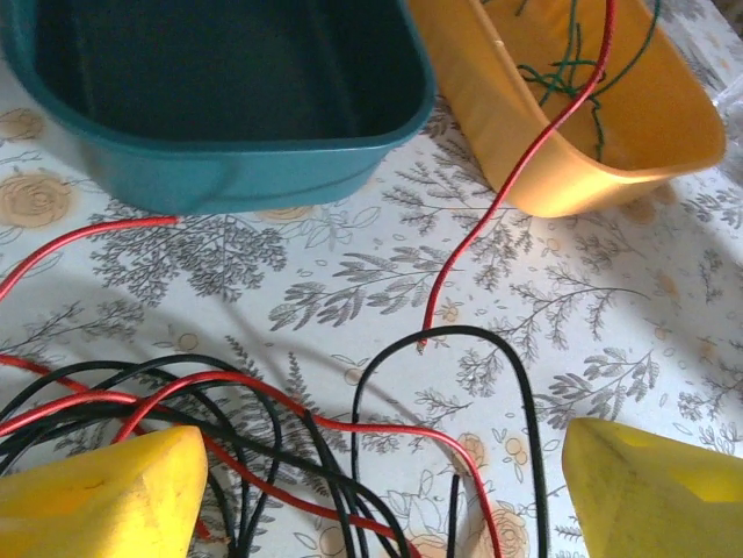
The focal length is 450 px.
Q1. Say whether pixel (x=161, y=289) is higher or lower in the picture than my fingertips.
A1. higher

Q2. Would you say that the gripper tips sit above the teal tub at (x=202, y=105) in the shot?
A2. no

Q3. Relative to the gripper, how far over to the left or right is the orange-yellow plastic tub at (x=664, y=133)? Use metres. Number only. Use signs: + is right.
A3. +0.201

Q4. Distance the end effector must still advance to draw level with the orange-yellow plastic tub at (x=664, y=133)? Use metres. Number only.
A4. 0.261

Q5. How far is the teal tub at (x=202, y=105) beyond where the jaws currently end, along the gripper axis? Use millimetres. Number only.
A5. 181

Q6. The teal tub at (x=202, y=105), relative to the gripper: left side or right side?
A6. left

